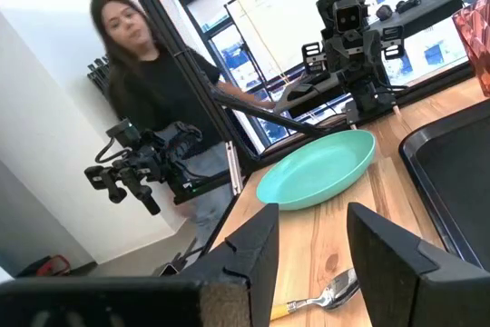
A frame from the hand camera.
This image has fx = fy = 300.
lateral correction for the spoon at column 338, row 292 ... Right
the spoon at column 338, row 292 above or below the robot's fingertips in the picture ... Below
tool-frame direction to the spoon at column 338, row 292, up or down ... Down
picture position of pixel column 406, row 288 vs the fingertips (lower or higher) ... Lower
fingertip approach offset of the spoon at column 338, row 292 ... 15 centimetres
